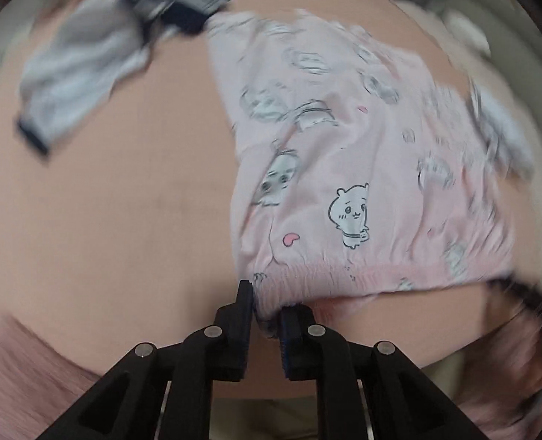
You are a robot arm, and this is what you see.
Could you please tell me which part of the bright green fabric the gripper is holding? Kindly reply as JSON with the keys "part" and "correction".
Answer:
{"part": "the edge", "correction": "The fabric being held is pale pink, not bright green."}
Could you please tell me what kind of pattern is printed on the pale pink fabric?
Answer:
Small cartoon characters
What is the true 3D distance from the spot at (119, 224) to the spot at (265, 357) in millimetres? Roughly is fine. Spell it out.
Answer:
One hundred twenty-four millimetres.
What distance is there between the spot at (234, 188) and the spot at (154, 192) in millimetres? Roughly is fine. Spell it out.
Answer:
Fifty-four millimetres.
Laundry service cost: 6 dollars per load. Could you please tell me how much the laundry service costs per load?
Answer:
The laundry service costs 6 dollars per load.
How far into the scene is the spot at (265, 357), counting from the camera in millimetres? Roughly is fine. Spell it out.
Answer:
One hundred eighteen millimetres.
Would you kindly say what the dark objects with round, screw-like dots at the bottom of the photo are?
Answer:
They are the fingers of the gripper.
